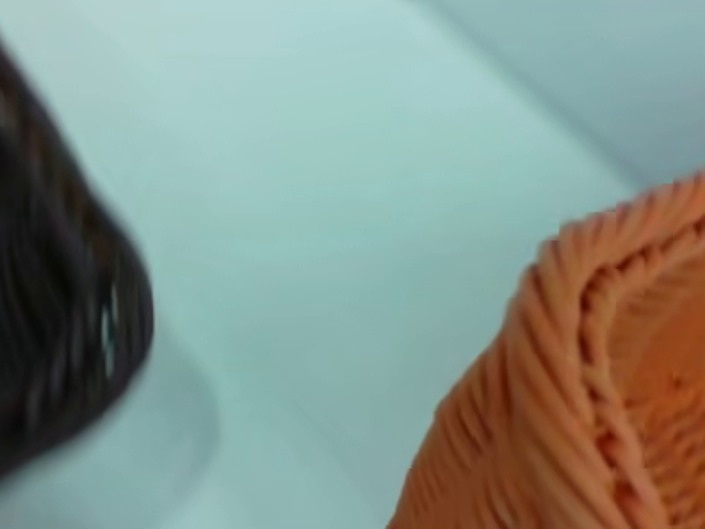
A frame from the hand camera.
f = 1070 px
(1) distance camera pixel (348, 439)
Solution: around 33 centimetres
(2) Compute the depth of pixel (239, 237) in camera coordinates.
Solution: around 36 centimetres
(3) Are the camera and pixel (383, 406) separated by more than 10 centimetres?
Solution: yes
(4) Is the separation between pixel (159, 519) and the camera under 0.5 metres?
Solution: yes
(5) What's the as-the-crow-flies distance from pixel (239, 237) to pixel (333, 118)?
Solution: around 7 centimetres
